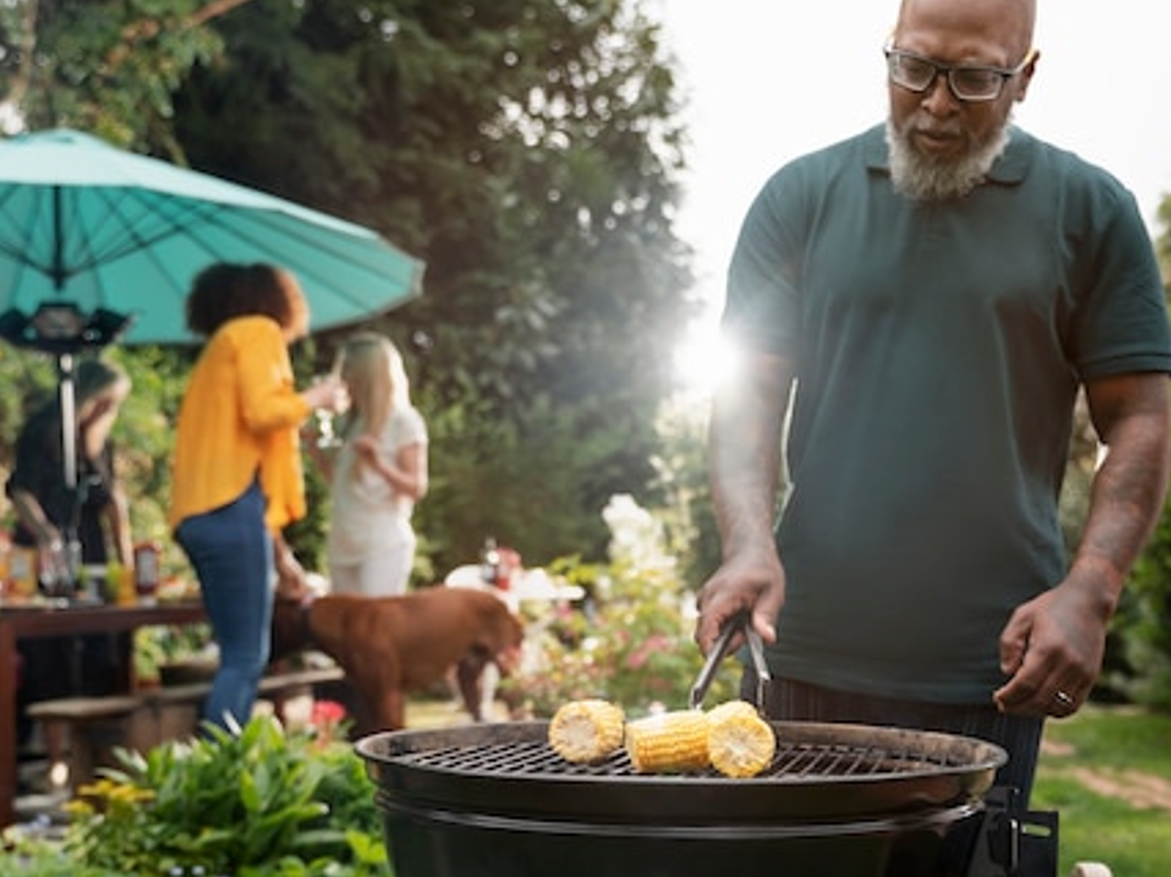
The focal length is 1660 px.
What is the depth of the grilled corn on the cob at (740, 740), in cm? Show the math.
Opposite edges: (737, 700), (737, 779)
True size: about 8.8 cm
Apparent size = 779 - 700 = 79 px
Distance from the camera = focal length * true size / apparent size = 1660 * 8.8 / 79 = 184.9 cm
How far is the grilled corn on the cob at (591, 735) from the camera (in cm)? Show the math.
Opposite edges: (547, 731), (625, 731)
True size: about 9.3 cm
Apparent size = 625 - 547 = 78 px
Distance from the camera = focal length * true size / apparent size = 1660 * 9.3 / 78 = 197.9 cm
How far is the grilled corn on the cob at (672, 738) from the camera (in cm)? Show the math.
Opposite edges: (624, 742), (707, 742)
True size: about 9.4 cm
Apparent size = 707 - 624 = 83 px
Distance from the camera = focal length * true size / apparent size = 1660 * 9.4 / 83 = 188.0 cm
